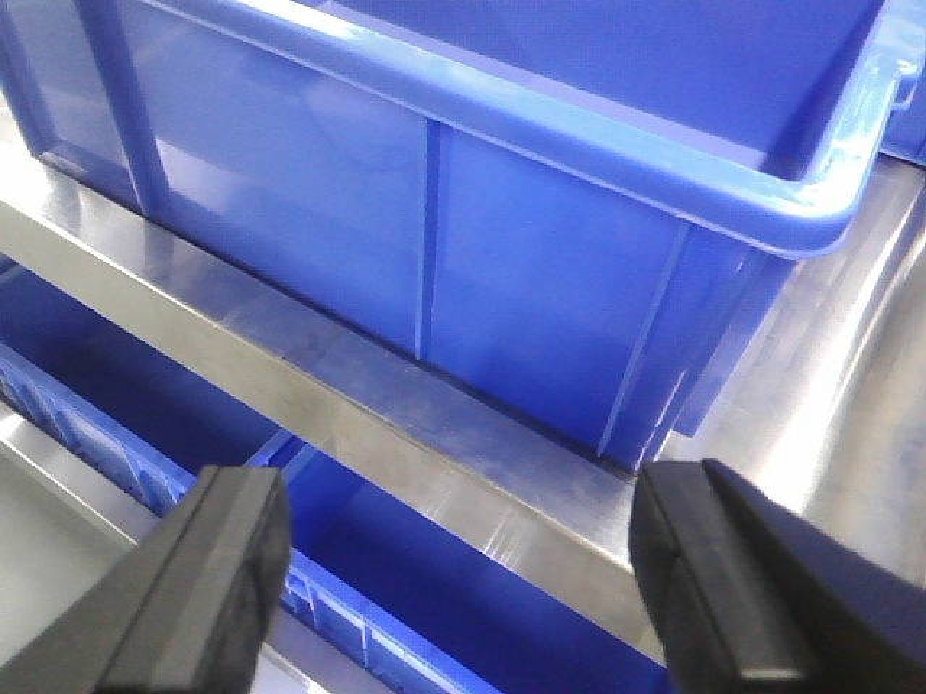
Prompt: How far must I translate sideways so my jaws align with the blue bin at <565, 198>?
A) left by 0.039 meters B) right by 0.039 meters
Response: B) right by 0.039 meters

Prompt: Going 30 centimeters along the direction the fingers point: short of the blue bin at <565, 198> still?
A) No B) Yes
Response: A) No

